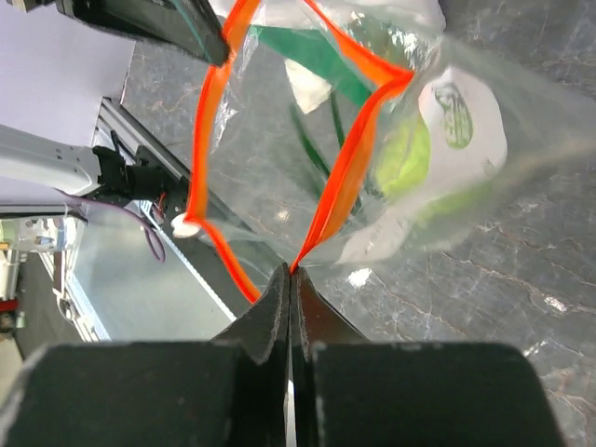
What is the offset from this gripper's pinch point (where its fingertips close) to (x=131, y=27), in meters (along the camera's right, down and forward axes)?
(-0.089, -0.130, 0.051)

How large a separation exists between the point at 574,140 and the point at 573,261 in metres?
0.10

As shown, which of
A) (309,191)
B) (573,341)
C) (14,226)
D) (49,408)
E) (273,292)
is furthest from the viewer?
(14,226)

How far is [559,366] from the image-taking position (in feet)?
1.02

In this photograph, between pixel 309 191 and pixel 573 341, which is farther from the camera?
pixel 309 191

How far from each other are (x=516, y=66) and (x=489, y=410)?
37.7 cm

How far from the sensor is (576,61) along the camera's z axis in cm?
29.6

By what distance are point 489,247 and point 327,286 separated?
0.19 m

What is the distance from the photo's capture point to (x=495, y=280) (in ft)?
1.12

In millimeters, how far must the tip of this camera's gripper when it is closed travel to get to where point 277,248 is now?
362

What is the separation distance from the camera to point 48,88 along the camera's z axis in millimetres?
739

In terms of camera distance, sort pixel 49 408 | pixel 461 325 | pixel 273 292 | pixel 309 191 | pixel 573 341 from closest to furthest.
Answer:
pixel 49 408 < pixel 273 292 < pixel 573 341 < pixel 461 325 < pixel 309 191

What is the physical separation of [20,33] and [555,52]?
2.727 ft

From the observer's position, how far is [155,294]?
712mm

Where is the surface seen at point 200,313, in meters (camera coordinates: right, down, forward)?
(-0.164, 0.152, 0.623)

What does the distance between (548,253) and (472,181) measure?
0.09 metres

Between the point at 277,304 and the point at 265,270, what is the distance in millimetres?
432

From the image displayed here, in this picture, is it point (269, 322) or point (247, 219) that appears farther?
point (247, 219)

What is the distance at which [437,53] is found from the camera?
36.4 cm

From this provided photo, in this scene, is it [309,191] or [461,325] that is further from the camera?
[309,191]

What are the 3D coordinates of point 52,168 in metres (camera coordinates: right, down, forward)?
(-0.325, -0.075, 0.480)

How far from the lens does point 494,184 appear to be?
338mm

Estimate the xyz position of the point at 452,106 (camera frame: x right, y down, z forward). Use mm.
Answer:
(152, -115, 354)

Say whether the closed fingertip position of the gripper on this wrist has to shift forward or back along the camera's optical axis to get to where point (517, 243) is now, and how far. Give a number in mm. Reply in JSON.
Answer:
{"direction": "forward", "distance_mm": 179}

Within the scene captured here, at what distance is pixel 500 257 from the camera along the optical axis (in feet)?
1.10

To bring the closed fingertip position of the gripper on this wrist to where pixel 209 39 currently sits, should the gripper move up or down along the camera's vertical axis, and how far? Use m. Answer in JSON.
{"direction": "up", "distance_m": 0.122}

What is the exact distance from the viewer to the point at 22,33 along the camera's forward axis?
2.169 ft
